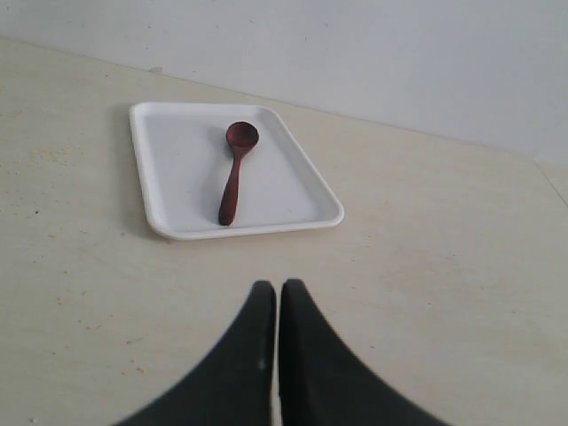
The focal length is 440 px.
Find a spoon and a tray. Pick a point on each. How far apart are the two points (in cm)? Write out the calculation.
Spoon: at (241, 135), depth ≈ 51.9 cm
Tray: at (184, 159), depth ≈ 48.7 cm
Offset in the image plane ≈ 6.9 cm
Depth offset = 51.9 − 48.7 = 3.2 cm
Straight-line distance = √(offset in the image plane² + depth offset²) = √(6.9² + 3.2²) = 7.6 cm
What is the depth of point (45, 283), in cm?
32.2
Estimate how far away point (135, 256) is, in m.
0.359
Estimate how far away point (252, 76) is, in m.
0.653
